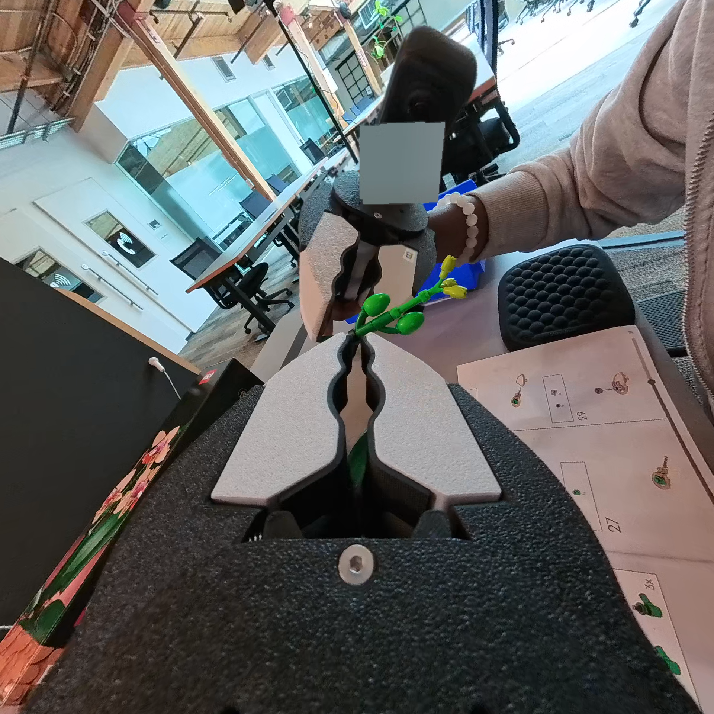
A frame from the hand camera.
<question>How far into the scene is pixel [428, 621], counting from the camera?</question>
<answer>roughly 4.3 centimetres</answer>
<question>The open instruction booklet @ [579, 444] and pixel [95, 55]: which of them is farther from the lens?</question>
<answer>pixel [95, 55]</answer>
